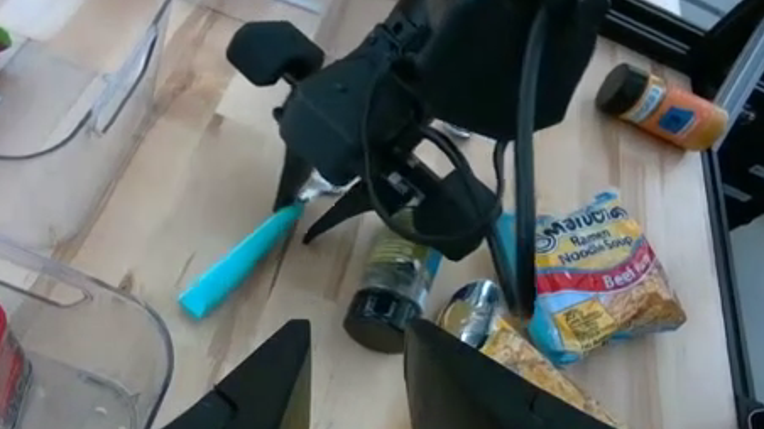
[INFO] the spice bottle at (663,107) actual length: 5 inches.
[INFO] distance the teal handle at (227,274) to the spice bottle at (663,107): 18 inches.
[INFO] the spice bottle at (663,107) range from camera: 20 inches.
